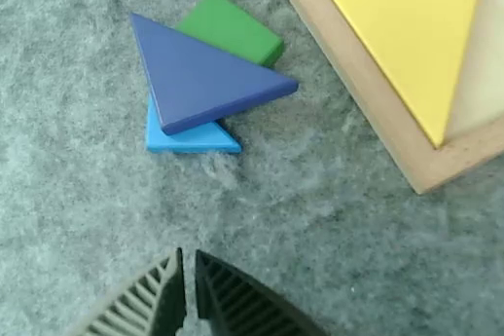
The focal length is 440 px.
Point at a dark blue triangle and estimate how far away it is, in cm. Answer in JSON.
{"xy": [205, 82], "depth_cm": 14.2}
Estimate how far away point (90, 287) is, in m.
0.156
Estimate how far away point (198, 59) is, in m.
0.144
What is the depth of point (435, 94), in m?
0.142
